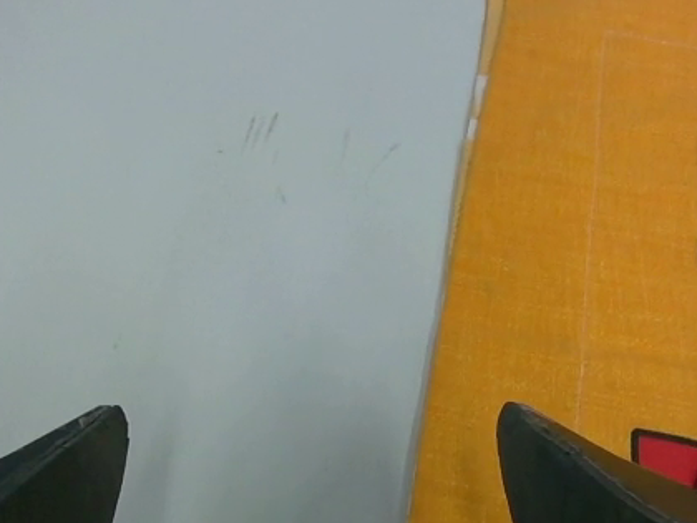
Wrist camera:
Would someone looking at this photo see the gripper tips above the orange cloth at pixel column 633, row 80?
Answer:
no
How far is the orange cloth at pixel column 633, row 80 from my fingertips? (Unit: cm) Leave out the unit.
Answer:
22.8
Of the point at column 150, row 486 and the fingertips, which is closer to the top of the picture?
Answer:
the fingertips
